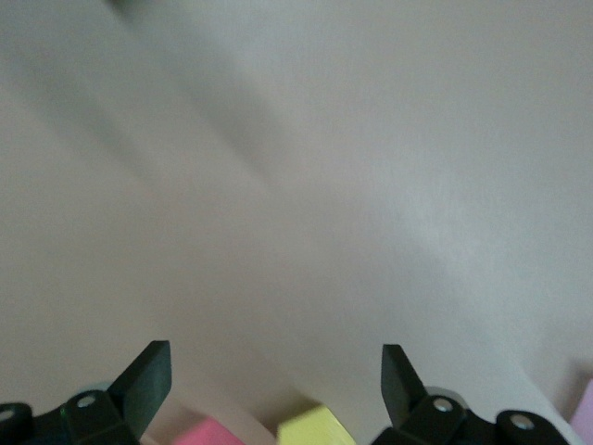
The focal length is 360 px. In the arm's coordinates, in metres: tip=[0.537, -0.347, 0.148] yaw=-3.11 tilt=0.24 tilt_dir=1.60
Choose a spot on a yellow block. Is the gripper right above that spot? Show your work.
Yellow block: at (316, 426)
Going straight down, the gripper lands at: (287, 240)
Offset right in the image ≈ 0.023 m
Offset up in the image ≈ -0.193 m
Image right, in the arm's axes = (cos(yaw), sin(yaw)) = (cos(-3.11), sin(-3.11)) = (-1.000, -0.032)
Image up, in the arm's axes = (-sin(yaw), cos(yaw)) = (0.032, -1.000)
Move = offset right × image right + offset up × image up = 0.023 × (-1.000, -0.032) + (-0.193) × (0.032, -1.000) = (-0.029, 0.192) m
Goal = tip + move = (0.537, -0.347) + (-0.029, 0.192) = (0.508, -0.155) m
Length of the move = √((-0.029)² + 0.192²) = 0.194 m
Lined up (within 0.02 m)? 0.194 ≥ 0.02, so no
